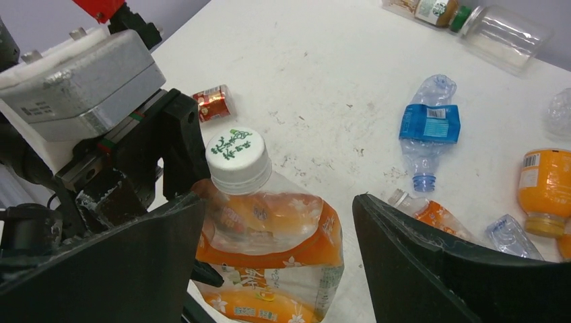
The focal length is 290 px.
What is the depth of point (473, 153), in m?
0.477
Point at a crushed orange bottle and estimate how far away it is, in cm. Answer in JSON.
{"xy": [431, 212], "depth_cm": 39.8}
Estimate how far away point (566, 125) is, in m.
0.450
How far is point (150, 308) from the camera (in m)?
0.090
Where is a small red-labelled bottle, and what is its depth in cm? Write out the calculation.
Location: (211, 102)
Endpoints: (209, 88), (218, 118)
Span in pixels = √((218 - 209)² + (118 - 88)²) = 31 px
True span ≈ 5.5 cm
Distance = focal length × true span / span in pixels = 290 × 5.5 / 31 = 51.5 cm
